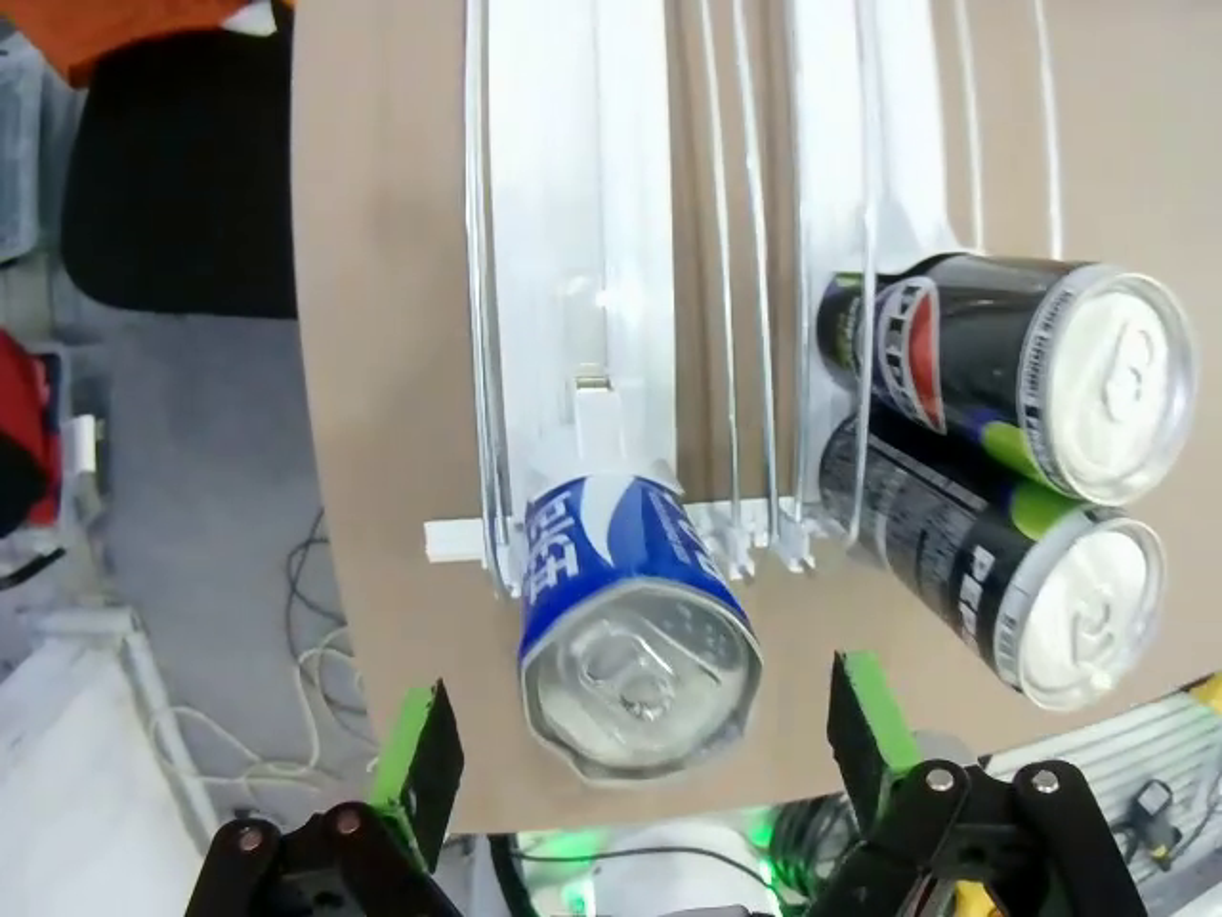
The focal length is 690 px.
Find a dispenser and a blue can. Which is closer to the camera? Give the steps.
Dispenser: pixel (621, 230), depth ≈ 24.1 cm
Blue can: pixel (608, 575), depth ≈ 13.7 cm
Compare the depths: 13.7 < 24.1
Closer to the camera: blue can
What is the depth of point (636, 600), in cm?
13.3
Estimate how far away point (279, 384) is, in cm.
110.7
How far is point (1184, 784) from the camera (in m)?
0.620
